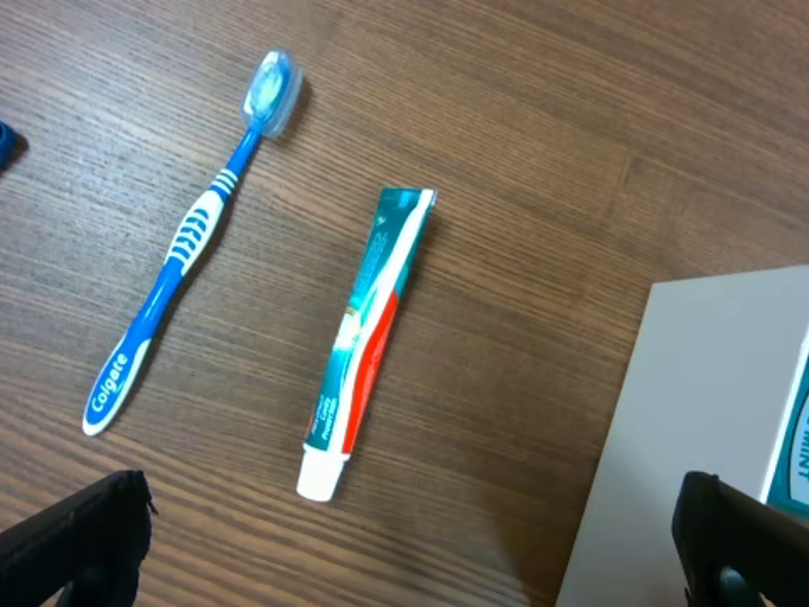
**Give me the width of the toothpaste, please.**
2.2cm.

